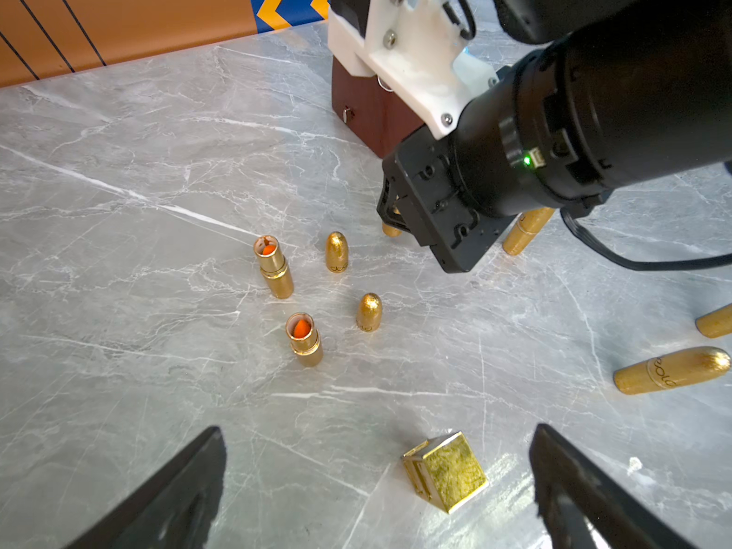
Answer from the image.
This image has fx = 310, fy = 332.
Prompt: The small yellow cube at column 447, row 476 sits on which side of the fingers, left or right?
Response: right

Prompt: The small yellow cube at column 447, row 476 — depth (cm)?
Response: 14 cm

